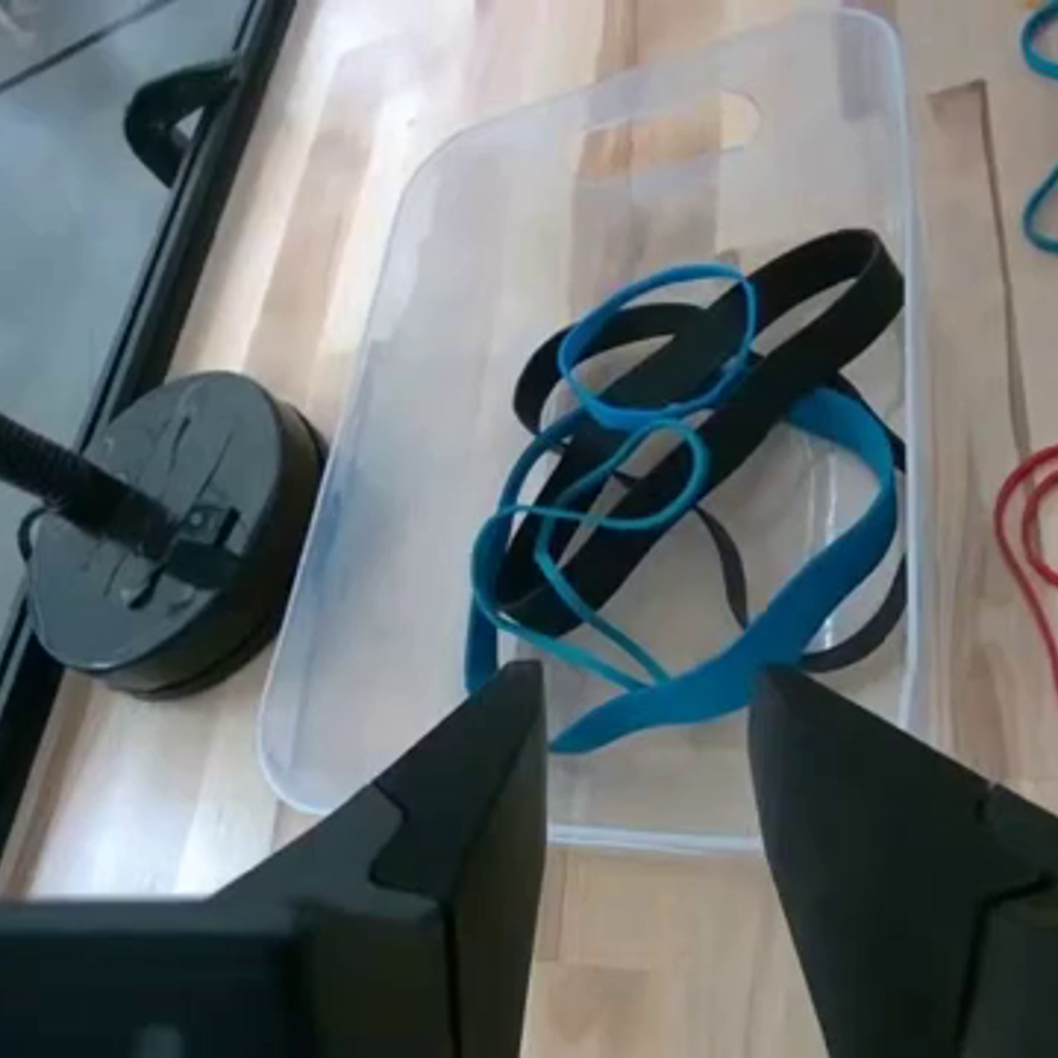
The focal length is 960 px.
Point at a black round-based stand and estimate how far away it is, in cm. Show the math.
Location: (154, 621)
Edges: (109, 684), (249, 383)
Apparent size = sqrt((249 - 109)^2 + (684 - 383)^2) = 332 px
Actual size: about 11.9 cm
Distance from the camera = focal length * actual size / apparent size = 960 * 11.9 / 332 = 34.4 cm
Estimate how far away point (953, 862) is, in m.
0.063
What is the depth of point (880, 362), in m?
0.268
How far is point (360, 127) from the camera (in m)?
0.460
